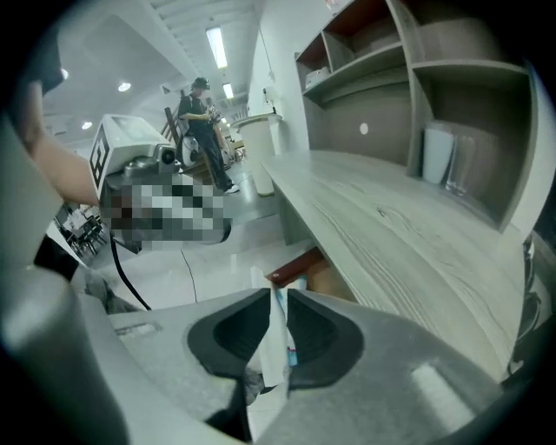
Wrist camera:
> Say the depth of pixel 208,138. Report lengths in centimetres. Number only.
144.6
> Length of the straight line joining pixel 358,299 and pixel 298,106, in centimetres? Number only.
132.5
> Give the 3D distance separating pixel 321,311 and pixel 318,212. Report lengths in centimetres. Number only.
14.7
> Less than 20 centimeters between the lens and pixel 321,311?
Yes
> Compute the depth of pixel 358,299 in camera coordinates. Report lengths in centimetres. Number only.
8.6
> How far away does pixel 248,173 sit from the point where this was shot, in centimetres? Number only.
244.6
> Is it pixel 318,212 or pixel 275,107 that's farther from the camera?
pixel 275,107
